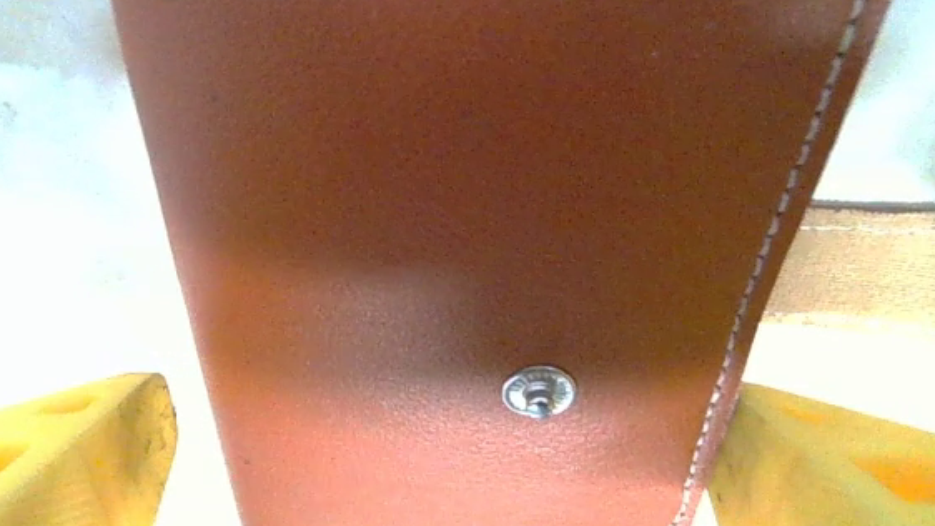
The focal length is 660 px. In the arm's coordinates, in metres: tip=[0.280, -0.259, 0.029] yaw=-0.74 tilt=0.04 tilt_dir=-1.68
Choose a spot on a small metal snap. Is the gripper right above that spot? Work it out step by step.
Small metal snap: at (539, 390)
Where the gripper would land: (437, 409)
Offset right in the image ~ 0.012 m
Offset up in the image ~ 0.015 m
Image right, in the arm's axes = (cos(yaw), sin(yaw)) = (cos(-0.74), sin(-0.74)) = (0.738, -0.674)
Image up, in the arm's axes = (-sin(yaw), cos(yaw)) = (0.674, 0.738)
Move = offset right * image right + offset up * image up = 0.012 * (0.738, -0.674) + 0.015 * (0.674, 0.738) = (0.019, 0.003) m
New position = tip + move = (0.280, -0.259) + (0.019, 0.003) = (0.299, -0.256) m
Length of the move = sqrt(0.019**2 + 0.003**2) = 0.019 m
Lined up (within 0.02 m)? 0.019 < 0.02, so yes
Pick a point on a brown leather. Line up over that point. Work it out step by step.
Brown leather: at (473, 152)
Where the gripper would land: (437, 409)
Offset right in the image ~ 0.003 m
Offset up in the image ~ 0.047 m
Image right, in the arm's axes = (cos(yaw), sin(yaw)) = (cos(-0.74), sin(-0.74)) = (0.738, -0.674)
Image up, in the arm's axes = (-sin(yaw), cos(yaw)) = (0.674, 0.738)
Move = offset right * image right + offset up * image up = 0.003 * (0.738, -0.674) + 0.047 * (0.674, 0.738) = (0.034, 0.033) m
New position = tip + move = (0.280, -0.259) + (0.034, 0.033) = (0.314, -0.226) m
Length of the move = sqrt(0.034**2 + 0.033**2) = 0.047 m
Lined up before moving (within 0.02 m)? 0.047 >= 0.02, so no
